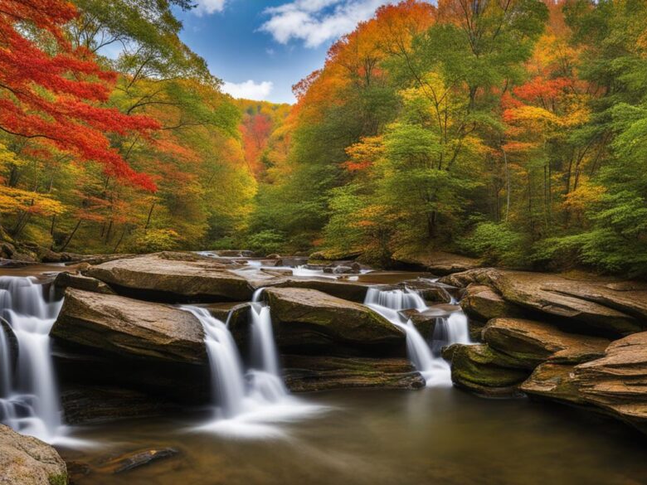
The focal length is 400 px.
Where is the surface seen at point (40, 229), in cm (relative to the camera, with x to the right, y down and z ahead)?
(-1318, -62, 1745)

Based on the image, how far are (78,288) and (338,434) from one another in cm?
550

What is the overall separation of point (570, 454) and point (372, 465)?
2.65m

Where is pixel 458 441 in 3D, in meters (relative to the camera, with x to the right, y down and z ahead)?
(1.89, 2.82, 5.81)

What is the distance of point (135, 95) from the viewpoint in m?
18.1

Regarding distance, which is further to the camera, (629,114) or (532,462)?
(629,114)

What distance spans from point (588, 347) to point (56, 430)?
8.64 metres

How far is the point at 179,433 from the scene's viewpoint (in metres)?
5.63

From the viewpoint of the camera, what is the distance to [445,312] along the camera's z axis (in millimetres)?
9624

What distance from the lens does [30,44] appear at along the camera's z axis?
266 inches

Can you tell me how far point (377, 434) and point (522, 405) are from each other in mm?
2834

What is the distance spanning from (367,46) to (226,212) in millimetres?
12935

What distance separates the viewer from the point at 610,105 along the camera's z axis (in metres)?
14.2

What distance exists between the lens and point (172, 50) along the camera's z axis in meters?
17.2

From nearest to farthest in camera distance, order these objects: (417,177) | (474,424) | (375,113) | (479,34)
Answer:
(474,424) → (417,177) → (479,34) → (375,113)

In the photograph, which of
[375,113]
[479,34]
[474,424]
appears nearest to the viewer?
[474,424]

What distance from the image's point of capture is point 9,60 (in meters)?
6.05

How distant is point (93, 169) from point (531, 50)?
20047mm

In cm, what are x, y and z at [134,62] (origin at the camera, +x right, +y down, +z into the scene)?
(-871, -829, 1762)

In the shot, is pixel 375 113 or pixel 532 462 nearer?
pixel 532 462

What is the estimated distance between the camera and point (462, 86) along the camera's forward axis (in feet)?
59.8

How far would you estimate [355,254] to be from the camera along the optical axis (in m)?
18.9

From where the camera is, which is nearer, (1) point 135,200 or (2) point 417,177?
(2) point 417,177
